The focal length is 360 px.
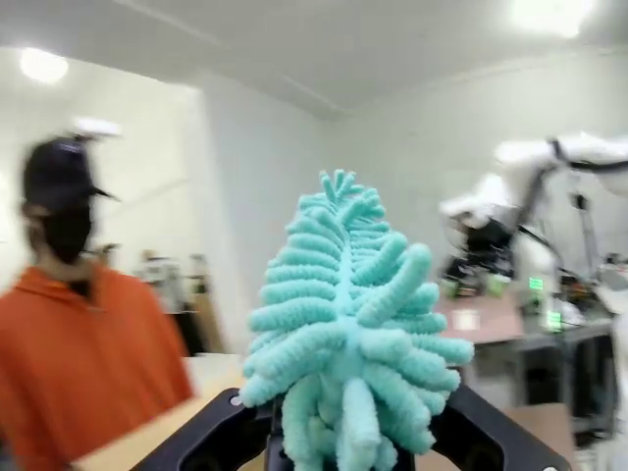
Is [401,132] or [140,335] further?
[401,132]

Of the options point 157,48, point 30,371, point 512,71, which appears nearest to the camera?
point 30,371

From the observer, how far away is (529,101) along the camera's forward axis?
2.812 meters

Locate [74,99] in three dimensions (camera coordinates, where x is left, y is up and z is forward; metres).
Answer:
(4.079, 2.400, 4.726)

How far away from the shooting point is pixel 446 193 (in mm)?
3266

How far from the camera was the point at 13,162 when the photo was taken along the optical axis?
412.3 cm

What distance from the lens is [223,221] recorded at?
201.6 cm

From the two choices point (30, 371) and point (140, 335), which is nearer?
point (30, 371)

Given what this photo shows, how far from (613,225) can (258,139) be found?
319.2 cm

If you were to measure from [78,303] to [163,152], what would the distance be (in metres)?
3.735

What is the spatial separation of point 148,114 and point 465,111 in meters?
3.651

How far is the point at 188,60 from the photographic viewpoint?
1.864 meters

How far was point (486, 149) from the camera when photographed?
305.6 cm

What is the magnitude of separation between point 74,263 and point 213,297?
1611mm

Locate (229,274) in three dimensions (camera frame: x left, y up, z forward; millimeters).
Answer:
(507, -199, 2074)

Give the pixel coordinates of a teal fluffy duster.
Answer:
[348, 325]

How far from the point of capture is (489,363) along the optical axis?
1.634 m

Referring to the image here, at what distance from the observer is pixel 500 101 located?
2941 mm
